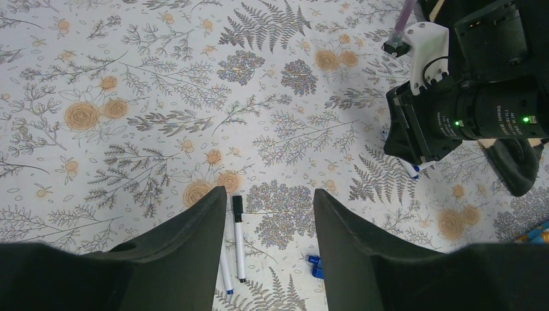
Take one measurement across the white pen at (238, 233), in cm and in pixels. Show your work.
Actual size ≈ 10.2 cm
Endpoints: (237, 195), (240, 282)
Apparent size = √((240 - 237)² + (282 - 195)²) = 87 px
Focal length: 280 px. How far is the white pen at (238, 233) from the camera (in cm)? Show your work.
Depth = focal length × actual size / apparent size = 280 × 10.2 / 87 = 32.8 cm
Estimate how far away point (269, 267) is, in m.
0.349
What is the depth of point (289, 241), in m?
0.361
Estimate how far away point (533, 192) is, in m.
0.456
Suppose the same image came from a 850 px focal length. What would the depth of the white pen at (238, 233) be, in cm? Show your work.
Depth = focal length × actual size / apparent size = 850 × 10.2 / 87 = 99.7 cm
